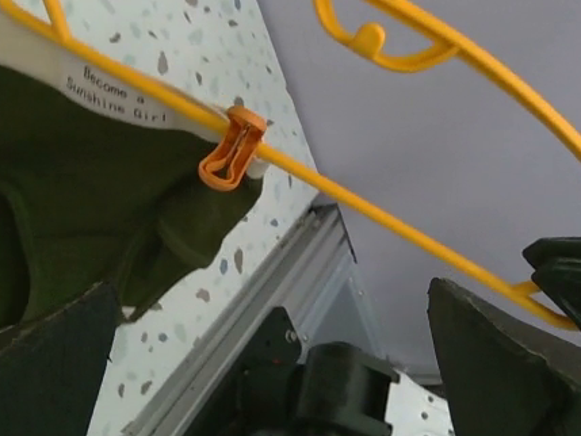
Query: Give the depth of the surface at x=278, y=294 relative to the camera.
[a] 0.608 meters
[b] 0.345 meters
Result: a
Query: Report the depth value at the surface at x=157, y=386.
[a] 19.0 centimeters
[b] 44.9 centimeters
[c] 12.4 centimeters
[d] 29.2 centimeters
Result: b
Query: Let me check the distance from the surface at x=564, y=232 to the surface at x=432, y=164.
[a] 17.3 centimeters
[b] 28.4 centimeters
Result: a
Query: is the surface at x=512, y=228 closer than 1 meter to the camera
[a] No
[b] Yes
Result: b
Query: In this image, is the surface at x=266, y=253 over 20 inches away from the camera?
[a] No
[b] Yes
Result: b
